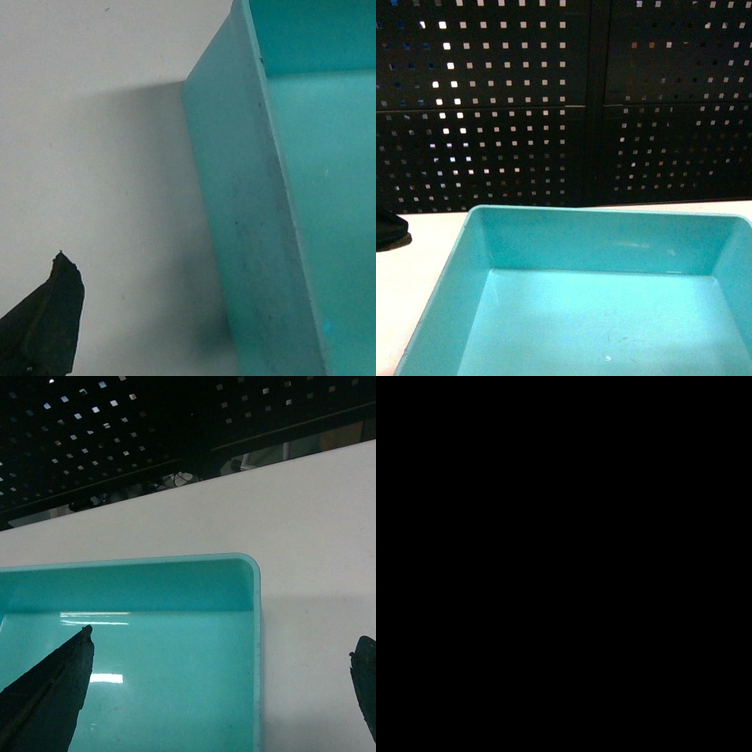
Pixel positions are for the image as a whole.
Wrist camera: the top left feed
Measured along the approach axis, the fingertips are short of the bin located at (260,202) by 8.2 cm.
